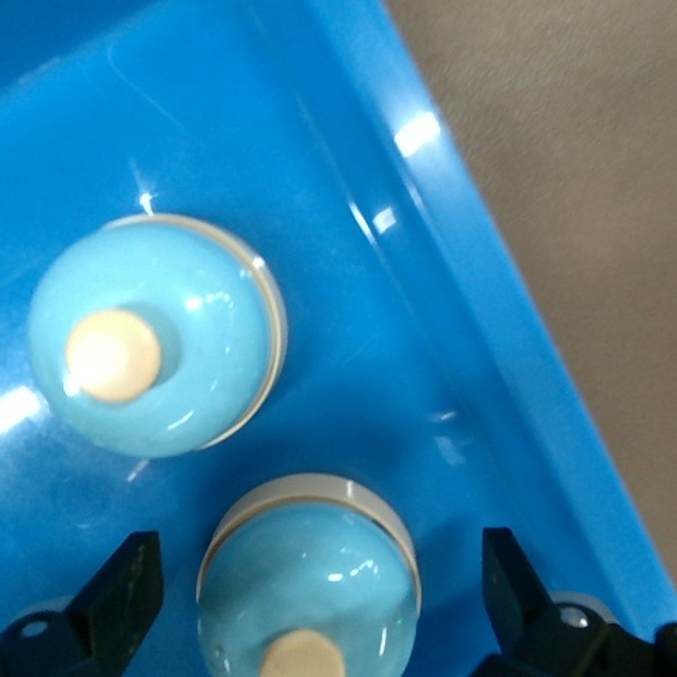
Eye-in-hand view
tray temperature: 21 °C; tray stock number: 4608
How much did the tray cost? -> Can't tell from the photo.
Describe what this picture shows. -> Two light blue, dome-shaped objects with cream knobs and rims sit in a glossy blue tray on a brownish surface, with black gripper fingers at the bottom of the view.
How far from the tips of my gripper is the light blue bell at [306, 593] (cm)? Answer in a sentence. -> The gap between the jaw tips and the light blue bell at [306, 593] is about 3.5 cm.
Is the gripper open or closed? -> Open.
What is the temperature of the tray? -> The tray's temperature is 21 °C.
